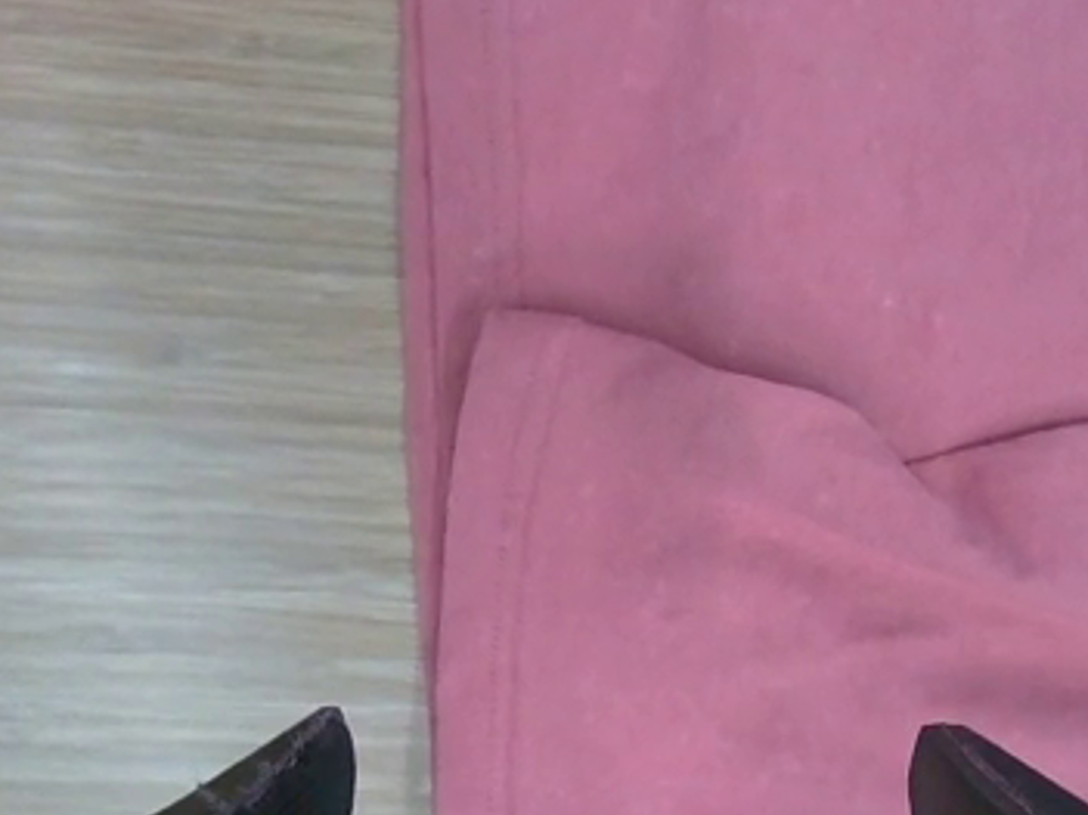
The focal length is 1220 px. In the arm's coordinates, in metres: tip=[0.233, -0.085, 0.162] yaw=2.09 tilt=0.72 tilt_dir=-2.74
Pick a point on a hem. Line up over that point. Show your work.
Hem: at (475, 615)
Where the gripper would land: (583, 562)
Error right in the picture ≈ -0.026 m
Error up in the picture ≈ -0.013 m
Picture right, in the arm's axes = (cos(yaw), sin(yaw)) = (cos(2.09), sin(2.09)) = (-0.496, 0.868)
Picture up, in the arm's axes = (-sin(yaw), cos(yaw)) = (-0.868, -0.496)
Move = error right * picture right + error up * picture up = -0.026 * (-0.496, 0.868) + (-0.013) * (-0.868, -0.496) = (0.024, -0.016) m
Target = tip + move = (0.233, -0.085) + (0.024, -0.016) = (0.257, -0.101) m
Length of the move = sqrt(0.024^2 + (-0.016)^2) = 0.029 m
Lined up to begin with (within 0.02 m)? 0.029 >= 0.02, so no
